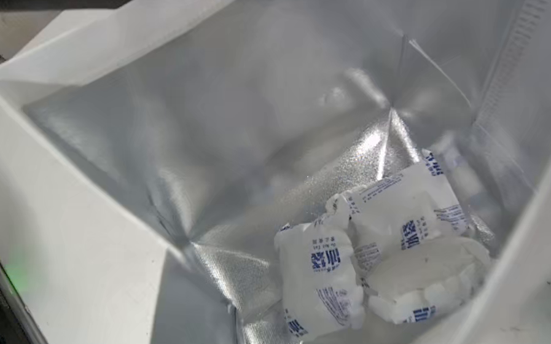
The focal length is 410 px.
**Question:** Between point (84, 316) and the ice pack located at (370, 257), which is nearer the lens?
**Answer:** ice pack located at (370, 257)

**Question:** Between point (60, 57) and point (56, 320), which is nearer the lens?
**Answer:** point (60, 57)

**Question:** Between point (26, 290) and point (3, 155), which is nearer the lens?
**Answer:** point (26, 290)

